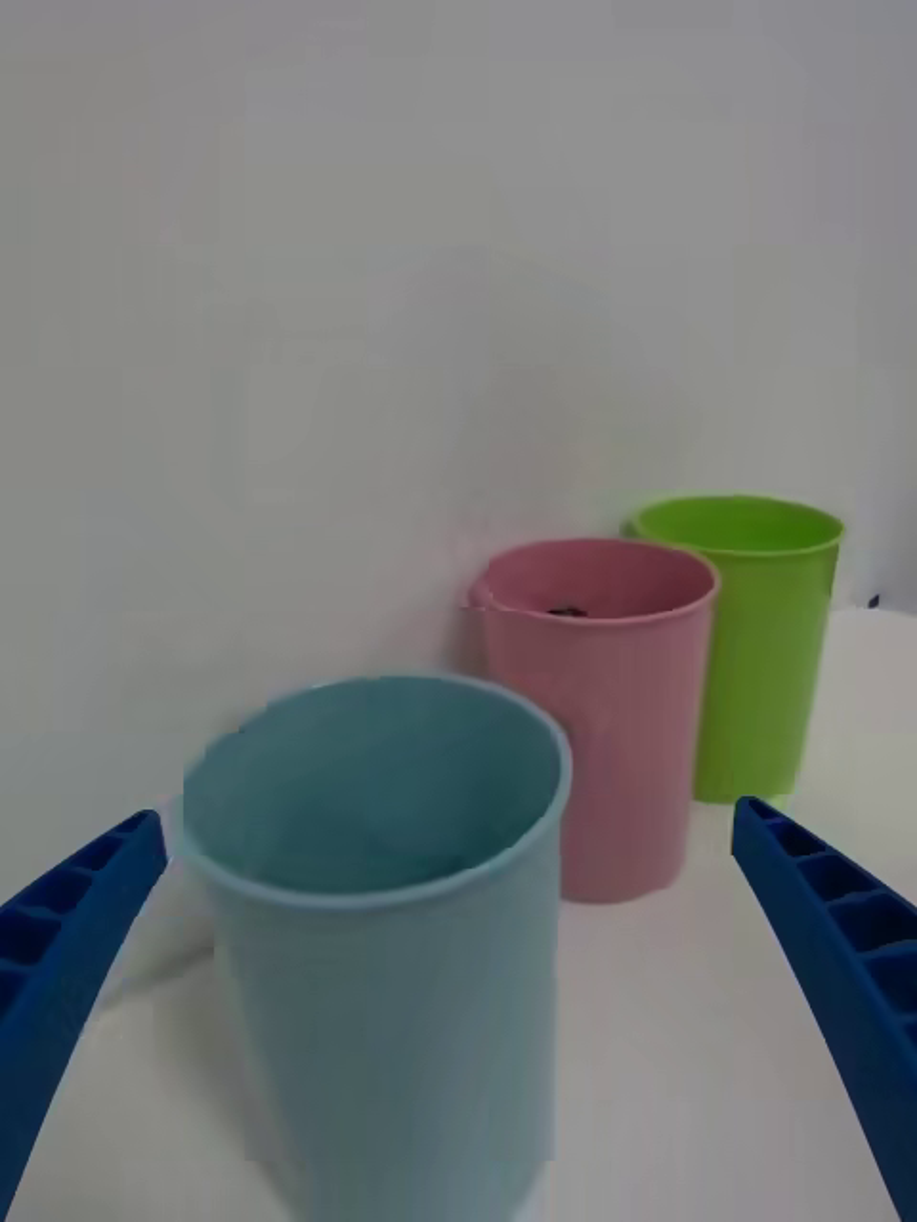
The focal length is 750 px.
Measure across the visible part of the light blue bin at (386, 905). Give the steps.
Physical span ≈ 13.7 cm
Edges: (224, 948), (554, 948)
Span in the image = 554 − 224 = 330 px
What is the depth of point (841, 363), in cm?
78.7
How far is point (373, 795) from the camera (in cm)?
41.1
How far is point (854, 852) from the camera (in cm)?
56.5
